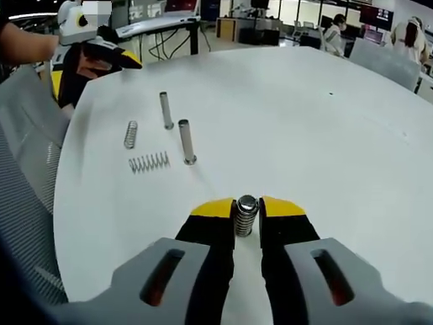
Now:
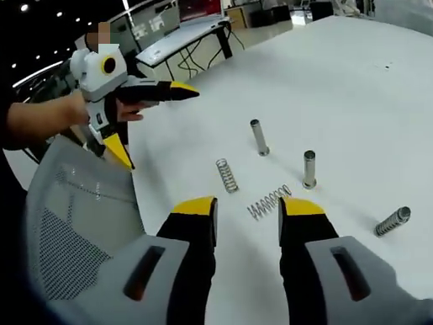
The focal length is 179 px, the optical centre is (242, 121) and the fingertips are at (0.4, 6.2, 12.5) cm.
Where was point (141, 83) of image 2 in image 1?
[103, 44]
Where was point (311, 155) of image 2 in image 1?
[185, 123]
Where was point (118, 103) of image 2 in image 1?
[81, 56]
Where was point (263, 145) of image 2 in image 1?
[169, 119]
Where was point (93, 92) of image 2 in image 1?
[65, 36]
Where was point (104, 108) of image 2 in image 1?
[67, 52]
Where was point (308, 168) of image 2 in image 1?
[183, 139]
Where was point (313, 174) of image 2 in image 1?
[190, 148]
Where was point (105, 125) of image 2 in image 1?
[59, 63]
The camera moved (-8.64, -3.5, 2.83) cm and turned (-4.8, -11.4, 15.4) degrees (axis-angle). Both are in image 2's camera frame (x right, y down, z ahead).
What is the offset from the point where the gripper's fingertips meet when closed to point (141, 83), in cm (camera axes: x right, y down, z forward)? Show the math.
Same point in image 1: (103, 44)
Lens distortion: too large to triangulate
Depth: about 22.9 cm
Right of the camera: about -14.8 cm
Down from the camera: about -5.5 cm
Offset = (right, down, depth) - fingertips = (-14.8, -5.5, 22.9) - (0.4, 6.2, 12.5) = (-15.2, -11.7, 10.4) cm
Is that point where the fingertips would close? no
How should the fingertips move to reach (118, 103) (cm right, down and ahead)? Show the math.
Same point in image 1: (81, 56)
Lens distortion: too large to triangulate
Depth: about 22.0 cm
Right of the camera: about -18.6 cm
Down from the camera: about -2.5 cm
Offset = (right, down, depth) - fingertips = (-18.6, -2.5, 22.0) - (0.4, 6.2, 12.5) = (-19.0, -8.7, 9.5) cm
Is that point where the fingertips would close? no
